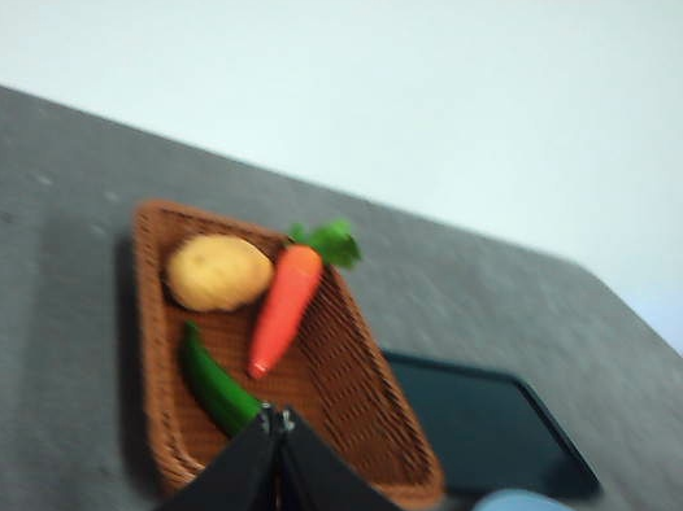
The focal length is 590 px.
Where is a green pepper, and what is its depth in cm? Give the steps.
Pixel: (217, 381)
Edge pixels: (193, 394), (223, 369)
Size in the image = √((223 − 193)² + (394 − 369)²) = 39 px
True size ≈ 2.7 cm
Distance from the camera = focal length × true size ÷ size in the image = 590 × 2.7 ÷ 39 = 40.8 cm
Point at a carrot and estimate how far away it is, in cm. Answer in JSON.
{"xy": [283, 308], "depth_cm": 48.0}
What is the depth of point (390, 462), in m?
0.40
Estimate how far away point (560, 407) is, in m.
0.66
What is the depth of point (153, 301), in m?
0.40
